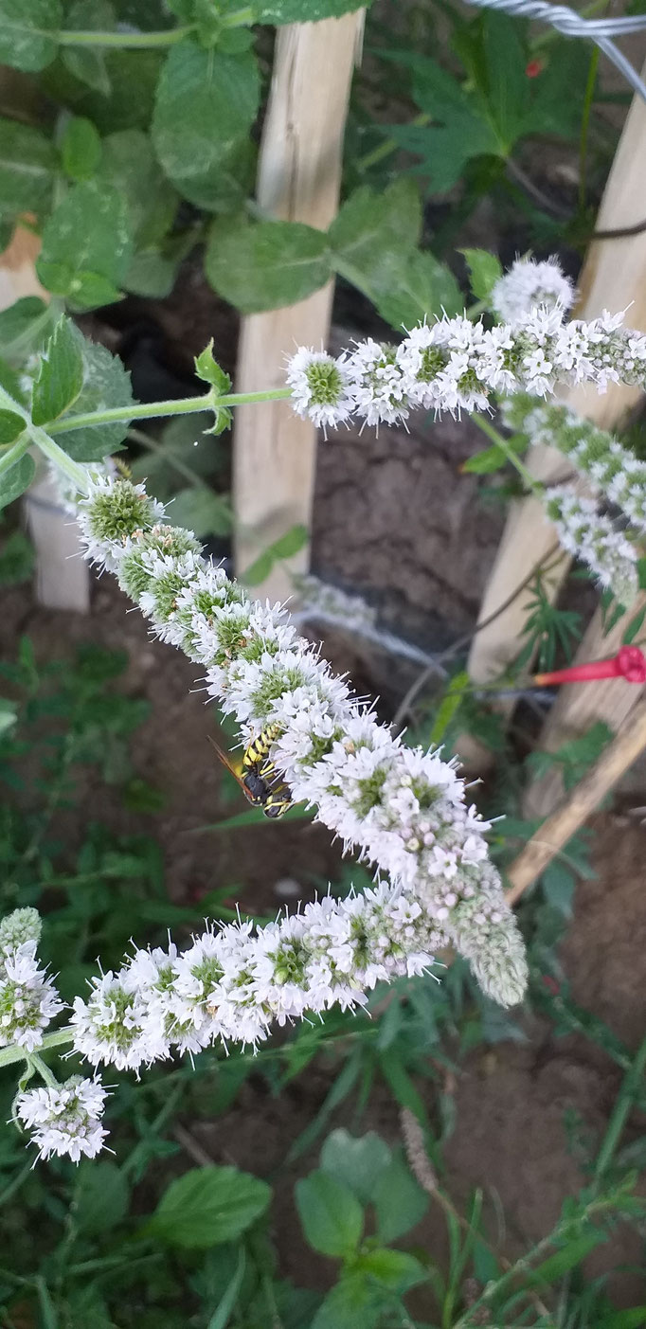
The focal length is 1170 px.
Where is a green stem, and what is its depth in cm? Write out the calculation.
Position in the image: (167, 409)
Opposite edges: (49, 425), (289, 391)
Apparent span = √((289 − 49)² + (425 − 391)²) = 242 px
True span ≈ 3.6 cm
Distance from the camera = focal length × true span / apparent span = 1170 × 3.6 / 242 = 17.4 cm
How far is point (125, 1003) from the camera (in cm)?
16.4
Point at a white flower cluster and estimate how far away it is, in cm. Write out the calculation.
Position in the image: (316, 728)
Opposite edges: (93, 481), (524, 988)
Apparent span = √((524 − 93)² + (988 − 481)²) = 665 px
True span ≈ 8.3 cm
Distance from the camera = focal length × true span / apparent span = 1170 × 8.3 / 665 = 14.6 cm
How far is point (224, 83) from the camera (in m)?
0.205
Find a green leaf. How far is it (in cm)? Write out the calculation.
Position in the image: (205, 121)
Opposite edges: (203, 206), (207, 51)
Apparent span = √((207 − 203)² + (206 − 51)²) = 155 px
True span ≈ 2.7 cm
Distance from the camera = focal length × true span / apparent span = 1170 × 2.7 / 155 = 20.4 cm
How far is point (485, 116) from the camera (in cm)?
24.0
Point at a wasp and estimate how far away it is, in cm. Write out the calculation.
Position in the image: (260, 775)
Opposite edges: (247, 747), (277, 817)
Apparent span = √((277 − 247)² + (817 − 747)²) = 76 px
True span ≈ 1.2 cm
Distance from the camera = focal length × true span / apparent span = 1170 × 1.2 / 76 = 18.5 cm
